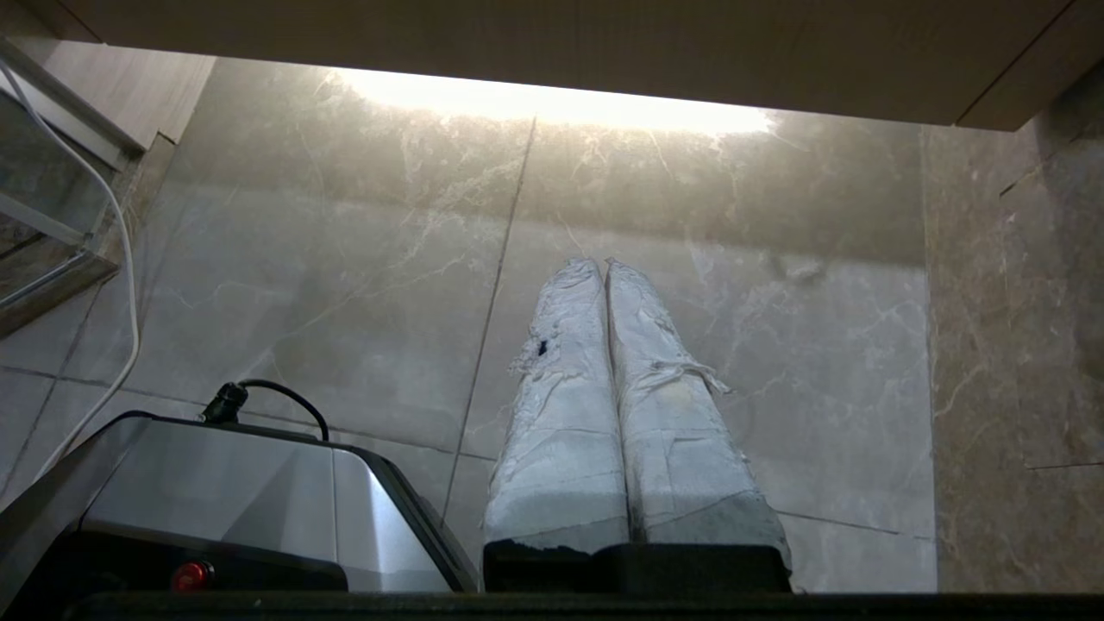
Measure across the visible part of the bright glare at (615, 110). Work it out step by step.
Actual size ≈ 68.2 cm
Opposite edges: (341, 86), (772, 125)
Apparent size = sqrt((772 - 341)^2 + (125 - 86)^2) = 433 px
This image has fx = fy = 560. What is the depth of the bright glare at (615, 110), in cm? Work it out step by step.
Depth = focal length * actual size / apparent size = 560 * 68.2 / 433 = 88.2 cm
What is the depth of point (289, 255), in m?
0.80
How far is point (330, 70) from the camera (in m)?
0.91
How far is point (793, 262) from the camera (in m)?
0.75
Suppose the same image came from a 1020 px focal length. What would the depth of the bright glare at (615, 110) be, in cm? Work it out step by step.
Depth = focal length * actual size / apparent size = 1020 * 68.2 / 433 = 160.7 cm
